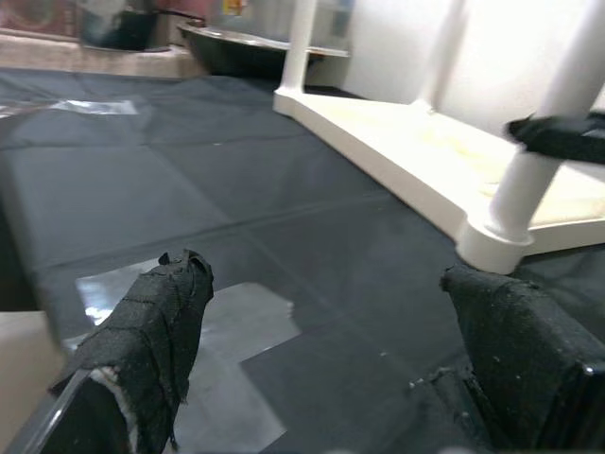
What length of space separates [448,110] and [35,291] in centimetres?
68.4

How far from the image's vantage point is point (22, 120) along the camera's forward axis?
364mm

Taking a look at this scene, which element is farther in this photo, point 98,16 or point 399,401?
point 98,16

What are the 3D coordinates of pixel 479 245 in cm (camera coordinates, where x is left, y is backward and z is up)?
(-13.5, -29.7, -1.4)

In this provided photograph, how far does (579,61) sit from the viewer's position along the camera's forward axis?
0.752 feet

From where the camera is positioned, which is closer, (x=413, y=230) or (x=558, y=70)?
(x=558, y=70)

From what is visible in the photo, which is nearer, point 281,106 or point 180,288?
point 180,288

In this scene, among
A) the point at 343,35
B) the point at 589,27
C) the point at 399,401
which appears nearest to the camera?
the point at 399,401

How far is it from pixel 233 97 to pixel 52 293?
0.453m

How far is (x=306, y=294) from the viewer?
229mm

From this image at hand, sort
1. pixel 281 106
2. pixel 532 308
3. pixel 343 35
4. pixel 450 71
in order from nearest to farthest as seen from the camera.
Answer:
1. pixel 532 308
2. pixel 281 106
3. pixel 450 71
4. pixel 343 35

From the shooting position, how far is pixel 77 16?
0.687m

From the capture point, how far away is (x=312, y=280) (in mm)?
242

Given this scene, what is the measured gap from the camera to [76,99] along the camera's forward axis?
0.440 meters

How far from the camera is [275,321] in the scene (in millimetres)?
204

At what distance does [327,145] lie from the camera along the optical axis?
0.484m

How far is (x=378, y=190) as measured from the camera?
0.390 metres

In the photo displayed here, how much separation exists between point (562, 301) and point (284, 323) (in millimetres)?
213

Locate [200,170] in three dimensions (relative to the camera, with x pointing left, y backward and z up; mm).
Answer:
(93, -348, 51)

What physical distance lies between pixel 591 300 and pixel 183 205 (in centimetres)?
31.2

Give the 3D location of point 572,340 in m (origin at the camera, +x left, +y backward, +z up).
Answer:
(-0.044, -0.064, -0.019)

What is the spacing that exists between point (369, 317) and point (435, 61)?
60.4cm

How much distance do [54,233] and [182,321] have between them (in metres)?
0.198
